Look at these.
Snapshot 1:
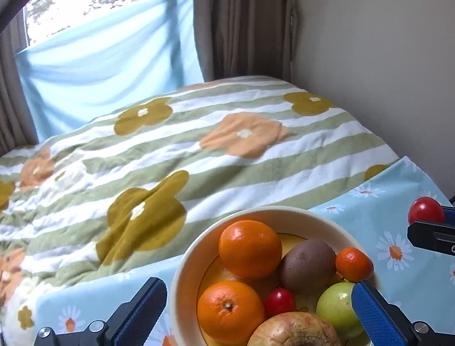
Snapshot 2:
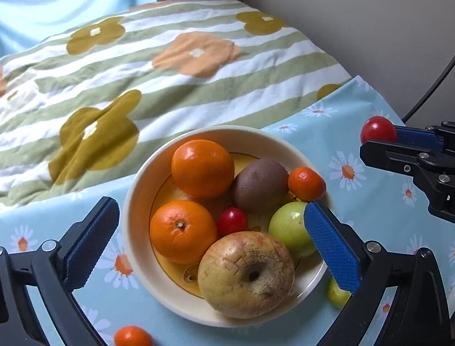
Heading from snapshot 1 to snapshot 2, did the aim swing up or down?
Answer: down
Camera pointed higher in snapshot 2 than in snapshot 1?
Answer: no
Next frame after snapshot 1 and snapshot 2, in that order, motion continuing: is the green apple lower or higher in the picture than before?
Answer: higher
